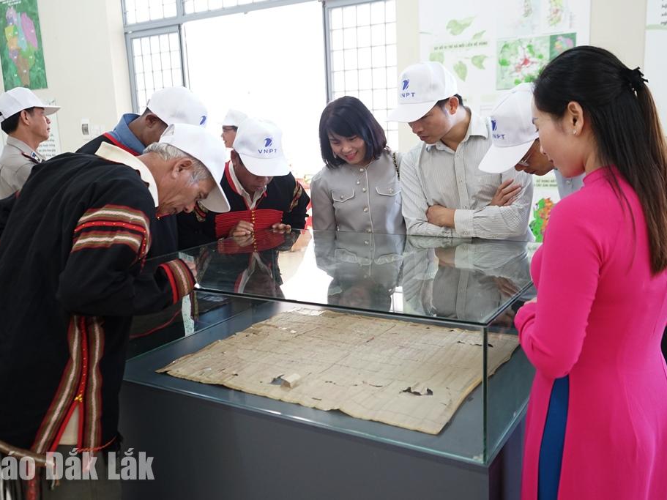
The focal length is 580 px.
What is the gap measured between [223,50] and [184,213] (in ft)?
13.9

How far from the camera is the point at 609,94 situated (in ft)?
3.24

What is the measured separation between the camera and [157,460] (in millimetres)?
1708

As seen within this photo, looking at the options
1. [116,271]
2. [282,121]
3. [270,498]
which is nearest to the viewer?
[116,271]

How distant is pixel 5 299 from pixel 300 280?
2.41 ft

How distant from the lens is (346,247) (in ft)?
6.89

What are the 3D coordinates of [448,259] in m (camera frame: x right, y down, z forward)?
(0.36, 0.03, 1.81)

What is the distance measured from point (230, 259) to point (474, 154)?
1.03 meters

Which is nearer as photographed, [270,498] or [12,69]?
[270,498]

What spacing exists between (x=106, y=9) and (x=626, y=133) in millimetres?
6553

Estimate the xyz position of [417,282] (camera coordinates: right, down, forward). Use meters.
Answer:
(0.22, 0.09, 1.54)

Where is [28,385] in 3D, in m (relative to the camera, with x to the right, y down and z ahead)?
(-0.69, 0.31, 1.33)

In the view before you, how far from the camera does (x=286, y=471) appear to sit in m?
1.44

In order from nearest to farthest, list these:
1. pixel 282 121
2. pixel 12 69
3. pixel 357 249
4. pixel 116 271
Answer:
1. pixel 116 271
2. pixel 357 249
3. pixel 282 121
4. pixel 12 69

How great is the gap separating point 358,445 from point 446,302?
376mm

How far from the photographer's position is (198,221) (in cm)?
249

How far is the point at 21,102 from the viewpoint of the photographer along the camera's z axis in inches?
140

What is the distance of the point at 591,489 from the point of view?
1.11 metres

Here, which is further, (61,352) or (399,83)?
(399,83)

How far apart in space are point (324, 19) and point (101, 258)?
15.4 feet

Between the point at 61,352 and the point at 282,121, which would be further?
the point at 282,121

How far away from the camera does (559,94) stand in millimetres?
1023

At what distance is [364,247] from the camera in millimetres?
2093
